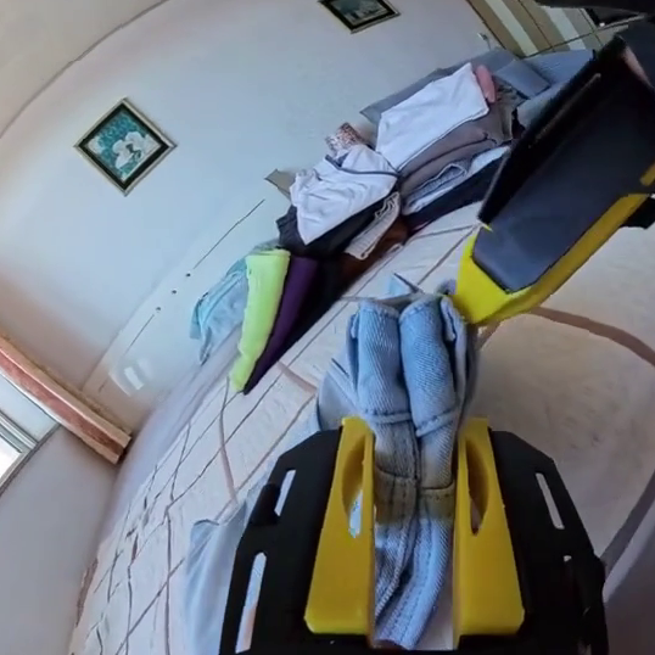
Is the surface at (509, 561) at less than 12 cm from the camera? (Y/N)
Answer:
Y
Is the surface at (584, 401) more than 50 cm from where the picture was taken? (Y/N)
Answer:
N
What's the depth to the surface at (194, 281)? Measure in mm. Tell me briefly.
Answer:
From the lens, the surface at (194, 281) is about 2596 mm away.
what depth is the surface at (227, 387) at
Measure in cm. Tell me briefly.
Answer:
From the lens, the surface at (227, 387) is about 109.7 cm away.
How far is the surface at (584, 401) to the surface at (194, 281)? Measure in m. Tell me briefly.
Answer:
Straight-line distance, the surface at (584, 401) to the surface at (194, 281): 2.697 m.
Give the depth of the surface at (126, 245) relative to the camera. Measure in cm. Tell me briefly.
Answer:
The estimated depth of the surface at (126, 245) from the camera is 240.0 cm.
